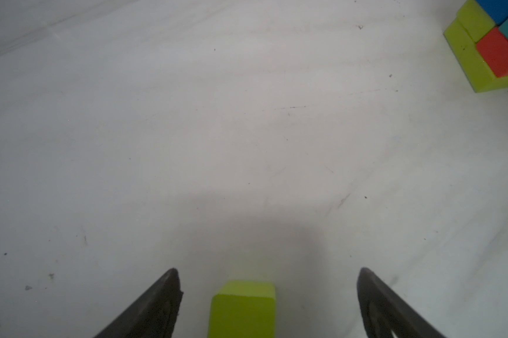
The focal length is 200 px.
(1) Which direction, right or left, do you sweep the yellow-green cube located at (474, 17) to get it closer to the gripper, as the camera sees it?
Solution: left
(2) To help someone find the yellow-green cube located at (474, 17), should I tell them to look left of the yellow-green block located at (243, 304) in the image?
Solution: no
